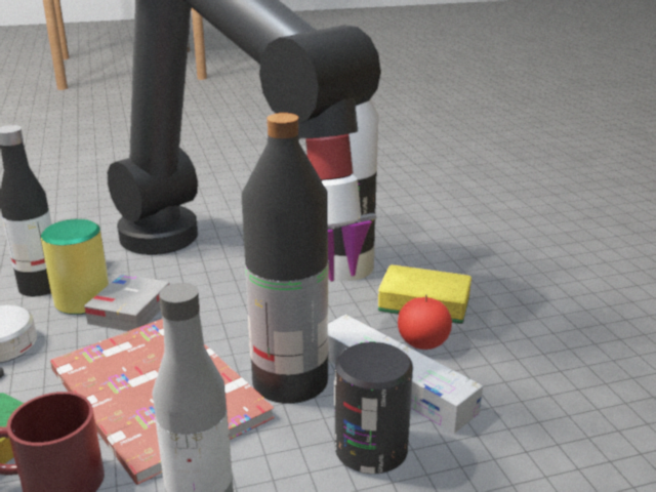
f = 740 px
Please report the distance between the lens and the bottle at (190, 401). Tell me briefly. Close to 58.6 centimetres.
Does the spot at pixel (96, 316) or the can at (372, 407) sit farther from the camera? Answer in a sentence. The spot at pixel (96, 316) is further away.
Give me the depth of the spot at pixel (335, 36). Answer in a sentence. I'd estimate 81.2 centimetres.
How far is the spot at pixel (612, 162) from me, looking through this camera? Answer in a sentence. The camera is 148.9 centimetres from the spot at pixel (612, 162).
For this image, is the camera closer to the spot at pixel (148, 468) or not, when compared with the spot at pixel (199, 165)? Yes
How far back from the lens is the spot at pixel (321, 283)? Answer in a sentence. The camera is 76.4 centimetres from the spot at pixel (321, 283).
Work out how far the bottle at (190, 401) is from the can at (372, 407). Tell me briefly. 17.6 centimetres
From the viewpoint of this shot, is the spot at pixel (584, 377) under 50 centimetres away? No
